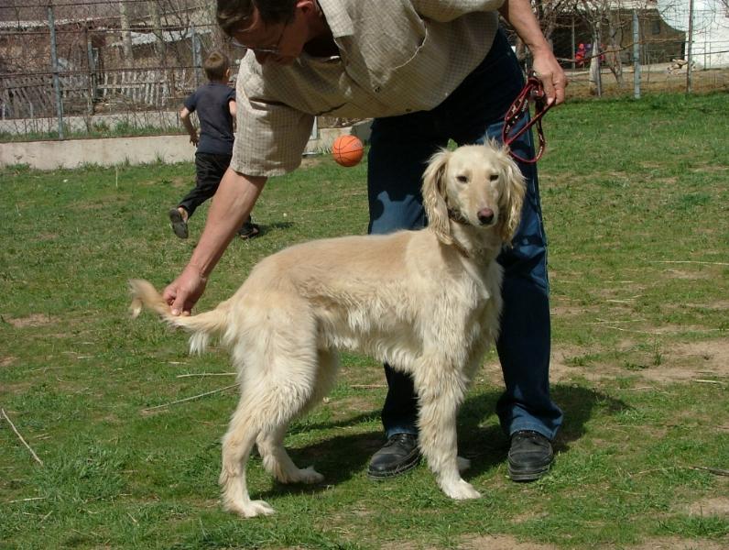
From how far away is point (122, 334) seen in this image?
709 centimetres

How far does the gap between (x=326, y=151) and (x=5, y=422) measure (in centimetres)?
1084

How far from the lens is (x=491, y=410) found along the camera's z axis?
5.22m

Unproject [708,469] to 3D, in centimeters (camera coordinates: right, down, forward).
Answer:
(141, 80, 398)

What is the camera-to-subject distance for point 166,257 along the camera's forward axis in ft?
32.0

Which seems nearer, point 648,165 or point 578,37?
point 648,165

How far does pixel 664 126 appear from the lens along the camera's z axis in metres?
15.1

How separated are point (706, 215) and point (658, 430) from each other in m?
5.63

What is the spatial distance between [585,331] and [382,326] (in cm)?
252

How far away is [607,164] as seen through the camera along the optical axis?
1224cm

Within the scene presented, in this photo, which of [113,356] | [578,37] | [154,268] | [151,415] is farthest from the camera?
[578,37]

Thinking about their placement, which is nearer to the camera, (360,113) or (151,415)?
(360,113)

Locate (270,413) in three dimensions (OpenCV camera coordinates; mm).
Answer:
(-392, 579, 4047)

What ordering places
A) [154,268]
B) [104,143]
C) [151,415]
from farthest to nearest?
[104,143]
[154,268]
[151,415]

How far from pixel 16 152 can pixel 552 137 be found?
9.22 m

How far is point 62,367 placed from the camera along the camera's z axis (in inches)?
250

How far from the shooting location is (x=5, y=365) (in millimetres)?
6465

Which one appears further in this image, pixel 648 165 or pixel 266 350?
pixel 648 165

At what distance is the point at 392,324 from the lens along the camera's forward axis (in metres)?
4.23

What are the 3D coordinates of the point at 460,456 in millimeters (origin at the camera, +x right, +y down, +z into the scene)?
(450, 854, 4555)

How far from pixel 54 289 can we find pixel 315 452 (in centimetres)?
464

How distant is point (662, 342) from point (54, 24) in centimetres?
1420

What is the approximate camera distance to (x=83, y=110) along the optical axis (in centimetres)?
1747
